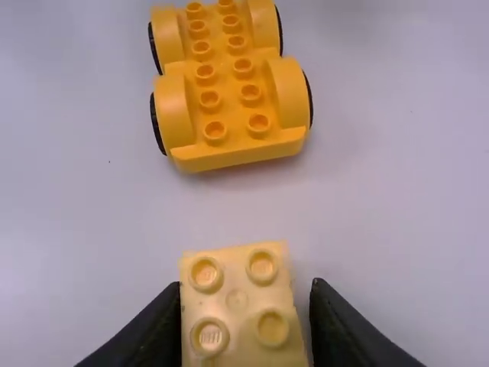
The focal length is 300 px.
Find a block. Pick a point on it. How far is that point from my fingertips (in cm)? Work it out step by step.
Where the fingertips would meet: at (247, 297), depth ≈ 9.5 cm
Block: at (240, 320), depth ≈ 8.1 cm
Forward = object depth - fingertip depth = 8.1 - 9.5 = -1.4 cm
Right of the fingertips ≈ -0.2 cm
Down from the fingertips ≈ 0.1 cm
Straight-line distance = sqrt(forward^2 + right^2 + down^2) = sqrt((-1.4)^2 + (-0.2)^2 + 0.1^2) = 1.4 cm
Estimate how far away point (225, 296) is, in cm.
8.3
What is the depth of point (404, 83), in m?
0.147
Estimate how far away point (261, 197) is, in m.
0.120
